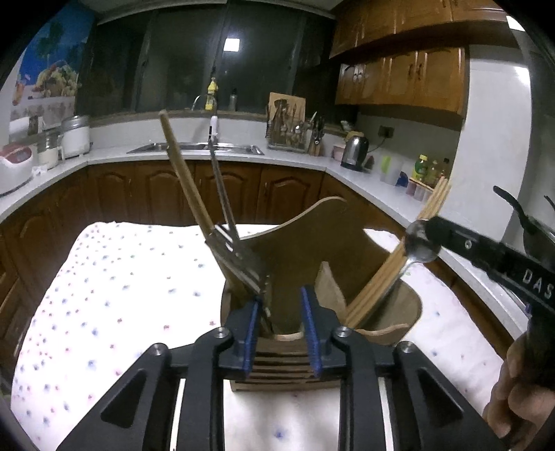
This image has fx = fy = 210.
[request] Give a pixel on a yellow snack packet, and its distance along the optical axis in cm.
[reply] not in view
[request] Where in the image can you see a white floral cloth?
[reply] 114,278
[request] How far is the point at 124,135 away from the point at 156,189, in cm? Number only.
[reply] 89.1
